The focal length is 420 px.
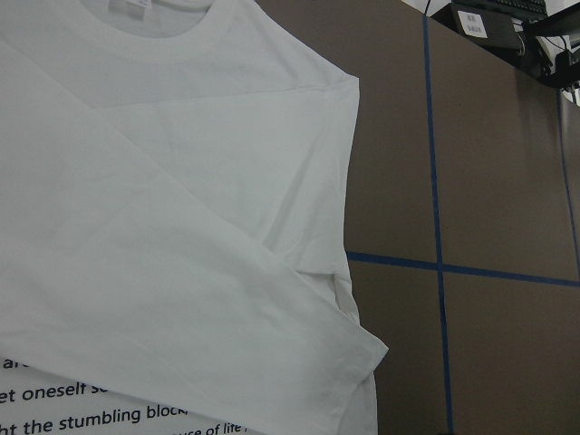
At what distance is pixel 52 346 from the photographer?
1.001 ft

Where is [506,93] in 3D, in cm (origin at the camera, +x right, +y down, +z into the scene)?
(39.1, -22.9, 76.4)

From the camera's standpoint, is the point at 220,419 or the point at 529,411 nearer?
the point at 220,419

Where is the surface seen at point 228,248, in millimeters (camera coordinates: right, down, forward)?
(-58, 27, 394)

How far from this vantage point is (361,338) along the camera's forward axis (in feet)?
1.466

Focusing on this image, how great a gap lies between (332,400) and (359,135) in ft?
1.019

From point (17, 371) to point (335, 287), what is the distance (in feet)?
0.951

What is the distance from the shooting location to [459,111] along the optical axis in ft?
2.190

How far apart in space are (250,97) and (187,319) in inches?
9.33

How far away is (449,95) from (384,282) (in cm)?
34.2

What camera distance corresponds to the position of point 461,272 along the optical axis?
0.588m

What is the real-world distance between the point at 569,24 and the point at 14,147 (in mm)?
980

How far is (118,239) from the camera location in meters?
0.345

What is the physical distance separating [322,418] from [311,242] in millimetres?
175

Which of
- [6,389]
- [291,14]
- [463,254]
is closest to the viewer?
[6,389]

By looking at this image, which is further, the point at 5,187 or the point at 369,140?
the point at 369,140

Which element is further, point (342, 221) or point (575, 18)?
point (575, 18)

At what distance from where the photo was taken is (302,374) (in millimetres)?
412

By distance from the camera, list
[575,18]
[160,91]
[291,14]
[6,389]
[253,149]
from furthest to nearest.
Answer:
[575,18] > [291,14] > [253,149] > [160,91] > [6,389]

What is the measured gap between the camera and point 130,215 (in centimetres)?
35.5

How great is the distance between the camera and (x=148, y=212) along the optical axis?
0.363 m

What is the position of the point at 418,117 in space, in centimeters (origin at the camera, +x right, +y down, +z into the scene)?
(18.3, -14.7, 60.5)

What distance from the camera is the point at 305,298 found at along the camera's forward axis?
16.66 inches
